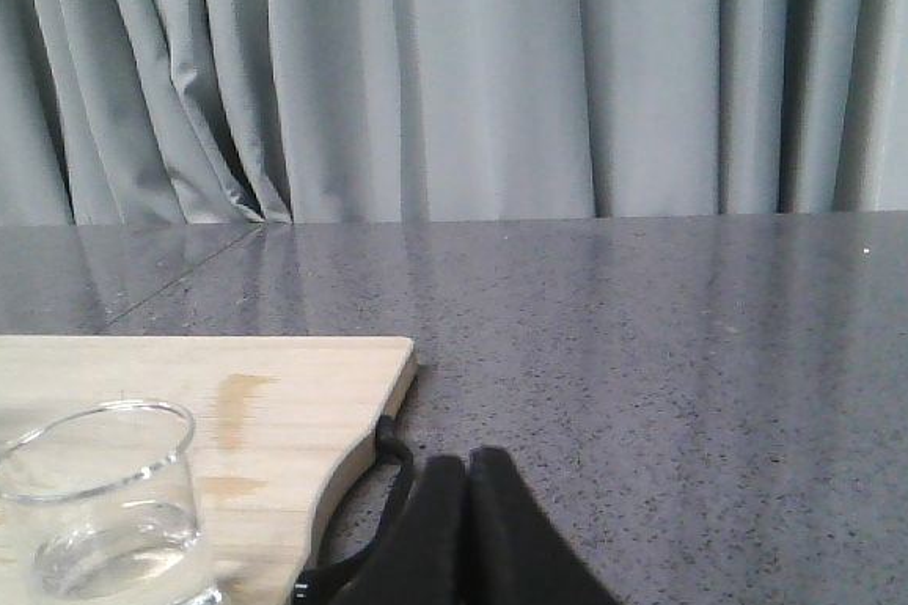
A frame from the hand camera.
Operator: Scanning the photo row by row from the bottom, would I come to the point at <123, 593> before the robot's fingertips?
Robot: Yes
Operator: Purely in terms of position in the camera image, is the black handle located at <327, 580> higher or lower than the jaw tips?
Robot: Lower
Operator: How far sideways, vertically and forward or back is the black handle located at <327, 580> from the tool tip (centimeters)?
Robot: Left by 4.6 cm, then down by 9.8 cm, then forward by 9.9 cm
